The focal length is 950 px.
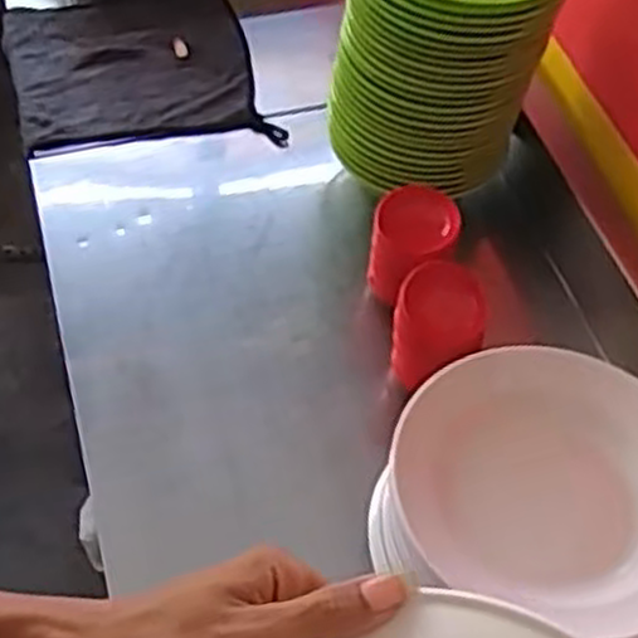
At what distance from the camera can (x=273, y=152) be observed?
3.414 feet

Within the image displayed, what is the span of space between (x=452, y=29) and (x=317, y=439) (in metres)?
0.355

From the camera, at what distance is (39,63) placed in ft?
3.629

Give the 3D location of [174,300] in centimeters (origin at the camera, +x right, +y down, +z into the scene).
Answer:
(-14.2, -1.8, 92.0)

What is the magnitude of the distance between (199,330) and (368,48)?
295 mm

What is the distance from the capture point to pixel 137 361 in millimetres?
857

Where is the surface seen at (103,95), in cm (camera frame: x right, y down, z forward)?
(-24.4, -25.1, 106.5)

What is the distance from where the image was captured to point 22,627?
1.173ft

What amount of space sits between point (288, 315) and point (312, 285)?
4.6 centimetres

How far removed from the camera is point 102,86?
1.075m

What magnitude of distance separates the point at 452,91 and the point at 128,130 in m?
0.375

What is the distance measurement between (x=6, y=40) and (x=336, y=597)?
3.173 feet

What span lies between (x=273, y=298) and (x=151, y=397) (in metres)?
0.166

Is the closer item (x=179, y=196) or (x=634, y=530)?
(x=634, y=530)

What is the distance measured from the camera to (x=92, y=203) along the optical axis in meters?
0.988

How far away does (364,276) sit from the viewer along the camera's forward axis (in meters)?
0.936

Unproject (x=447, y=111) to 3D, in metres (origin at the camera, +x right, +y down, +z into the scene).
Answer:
(0.111, -0.184, 0.871)

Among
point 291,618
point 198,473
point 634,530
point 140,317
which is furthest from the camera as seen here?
point 140,317

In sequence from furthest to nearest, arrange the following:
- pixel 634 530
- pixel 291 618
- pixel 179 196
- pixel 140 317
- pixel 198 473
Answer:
pixel 179 196, pixel 140 317, pixel 198 473, pixel 634 530, pixel 291 618

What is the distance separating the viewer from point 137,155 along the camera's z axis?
1027 mm

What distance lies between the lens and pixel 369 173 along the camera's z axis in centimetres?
95.5

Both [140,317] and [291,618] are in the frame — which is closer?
[291,618]
